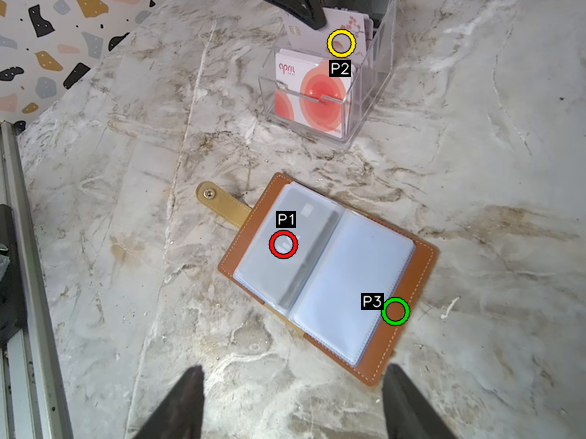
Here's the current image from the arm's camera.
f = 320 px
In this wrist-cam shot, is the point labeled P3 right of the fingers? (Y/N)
Y.
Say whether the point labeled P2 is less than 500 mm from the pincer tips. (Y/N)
Y.
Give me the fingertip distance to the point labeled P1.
Right now, the point labeled P1 is 179 mm from the gripper tips.
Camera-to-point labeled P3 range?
The range from the camera to the point labeled P3 is 225 mm.
